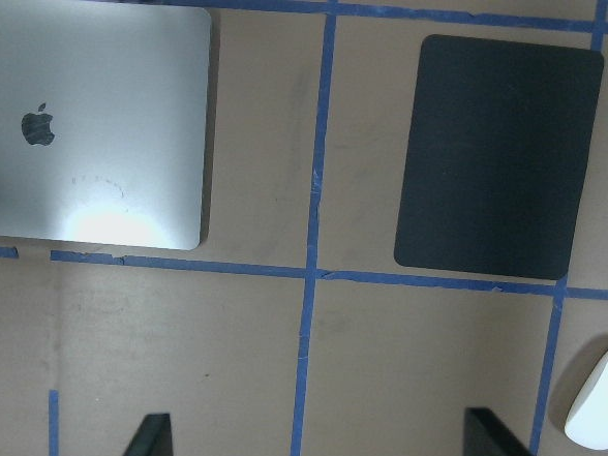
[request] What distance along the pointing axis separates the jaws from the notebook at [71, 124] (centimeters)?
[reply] Estimated 29.1 centimeters.
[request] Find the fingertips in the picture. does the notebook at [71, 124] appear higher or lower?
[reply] In the picture, the notebook at [71, 124] appears higher than the fingertips.
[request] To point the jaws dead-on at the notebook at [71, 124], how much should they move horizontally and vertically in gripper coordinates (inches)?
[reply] Move the gripper 8.0 inches left and 5.7 inches up.
